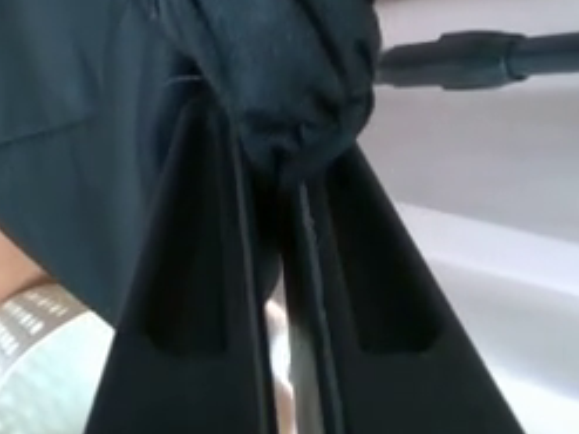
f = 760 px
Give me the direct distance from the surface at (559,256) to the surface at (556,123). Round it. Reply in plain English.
The straight-line distance between the surface at (559,256) and the surface at (556,123) is 0.14 m.
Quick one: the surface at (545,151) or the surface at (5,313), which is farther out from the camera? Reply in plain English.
In this photo, of the surface at (5,313) and the surface at (545,151), the more distant one is the surface at (5,313).
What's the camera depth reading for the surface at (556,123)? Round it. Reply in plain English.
The camera is separated from the surface at (556,123) by 0.75 m.
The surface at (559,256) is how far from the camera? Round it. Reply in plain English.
The photo places the surface at (559,256) at a depth of 0.81 m.
